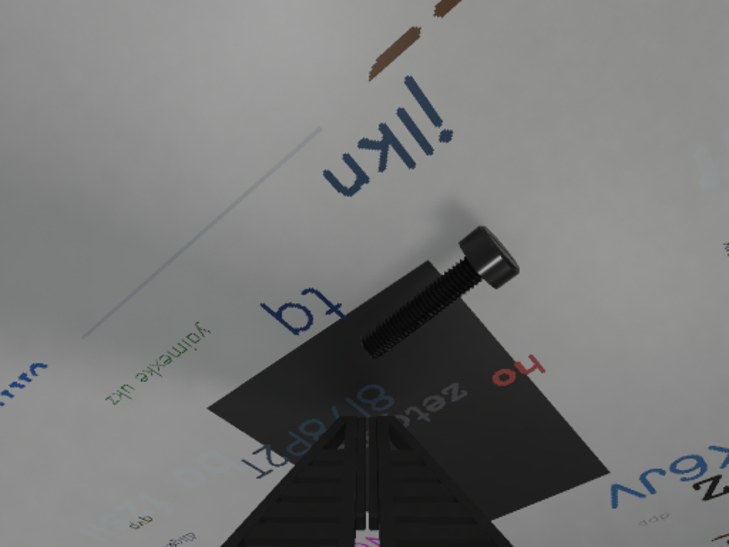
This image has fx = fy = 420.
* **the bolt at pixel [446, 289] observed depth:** 3.1 in
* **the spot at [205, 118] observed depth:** 2.7 in
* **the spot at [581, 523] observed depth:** 5.6 in
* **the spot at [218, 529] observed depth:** 5.5 in
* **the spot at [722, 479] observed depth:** 5.1 in
